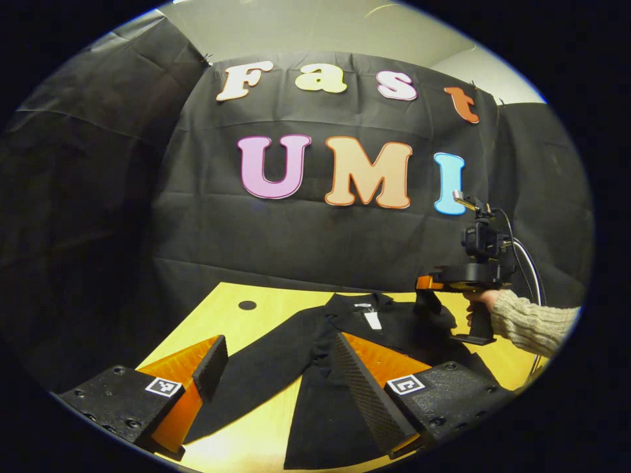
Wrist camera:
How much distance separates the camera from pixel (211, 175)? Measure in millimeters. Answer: The depth is 761mm.
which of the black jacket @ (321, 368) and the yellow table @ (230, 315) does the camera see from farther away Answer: Probably the yellow table.
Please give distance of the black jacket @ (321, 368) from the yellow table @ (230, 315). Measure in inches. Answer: It comes to 10.6in.
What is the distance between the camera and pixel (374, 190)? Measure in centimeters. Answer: Roughly 72.5cm from the viewpoint.
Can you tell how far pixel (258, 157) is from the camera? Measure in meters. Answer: 0.743m or so.
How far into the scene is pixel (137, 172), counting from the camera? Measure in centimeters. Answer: About 50.0cm.
